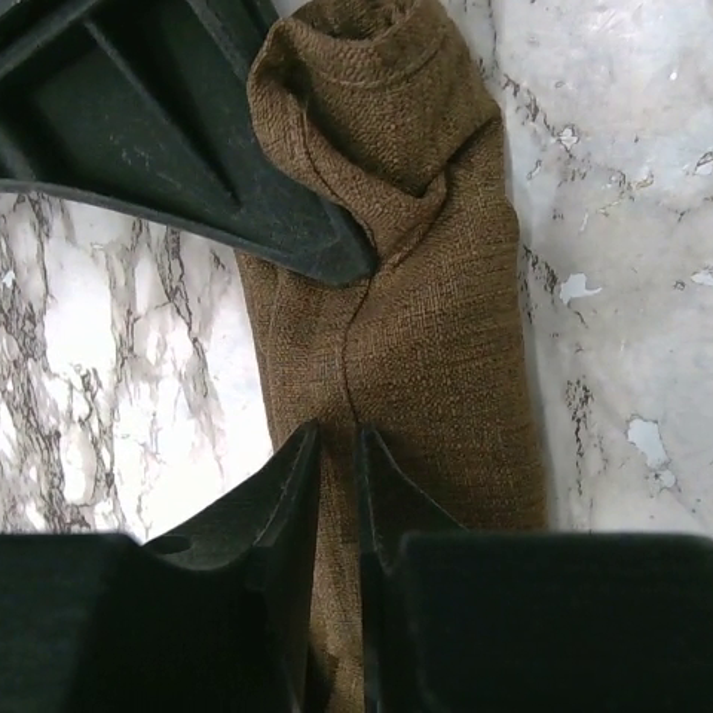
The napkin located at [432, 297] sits 43mm from the gripper's fingertips.
